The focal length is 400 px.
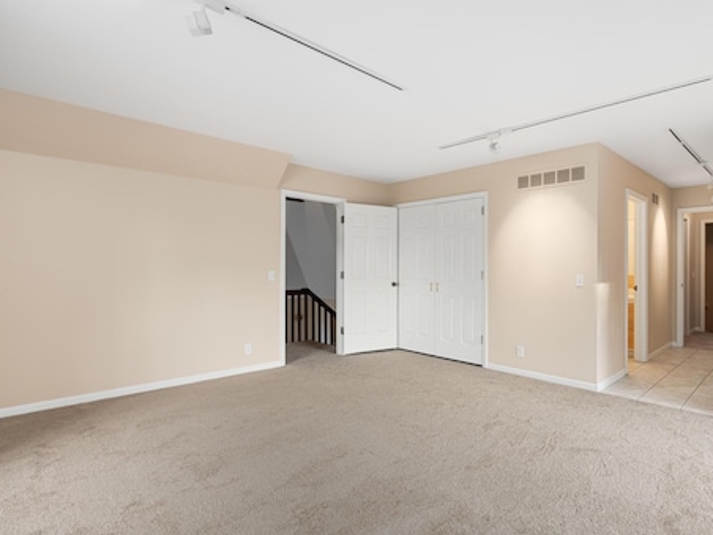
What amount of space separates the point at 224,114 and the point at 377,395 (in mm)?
2987

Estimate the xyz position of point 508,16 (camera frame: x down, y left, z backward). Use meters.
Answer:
(-1.35, -0.83, -2.06)

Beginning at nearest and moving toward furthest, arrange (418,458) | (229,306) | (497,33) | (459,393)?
(497,33), (418,458), (459,393), (229,306)

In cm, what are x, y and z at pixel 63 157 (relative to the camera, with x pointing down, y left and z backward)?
(-102, 264, -417)

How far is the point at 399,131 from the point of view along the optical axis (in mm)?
3964

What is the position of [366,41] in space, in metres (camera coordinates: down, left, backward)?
(-1.35, -0.09, -2.42)

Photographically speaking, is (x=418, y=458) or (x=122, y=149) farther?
(x=122, y=149)

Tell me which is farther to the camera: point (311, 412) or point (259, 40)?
point (311, 412)

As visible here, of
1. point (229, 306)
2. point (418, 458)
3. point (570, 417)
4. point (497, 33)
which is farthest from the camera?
point (229, 306)

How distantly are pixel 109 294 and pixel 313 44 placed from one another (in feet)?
10.8

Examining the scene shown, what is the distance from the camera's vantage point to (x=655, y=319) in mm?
5266

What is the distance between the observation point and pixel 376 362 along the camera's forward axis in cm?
542

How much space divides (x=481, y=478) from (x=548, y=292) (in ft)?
8.47

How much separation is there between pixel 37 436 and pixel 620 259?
5728mm

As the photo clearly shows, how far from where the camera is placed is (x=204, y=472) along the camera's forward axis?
8.77 feet

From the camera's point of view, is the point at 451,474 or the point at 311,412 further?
the point at 311,412

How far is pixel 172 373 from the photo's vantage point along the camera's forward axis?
185 inches

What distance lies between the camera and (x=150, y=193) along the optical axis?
4617 mm

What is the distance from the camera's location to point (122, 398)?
4.33 m

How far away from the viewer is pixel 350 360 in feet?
18.3

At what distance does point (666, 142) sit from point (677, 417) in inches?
108

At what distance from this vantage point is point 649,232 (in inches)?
198

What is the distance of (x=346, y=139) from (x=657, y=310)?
5.08 meters
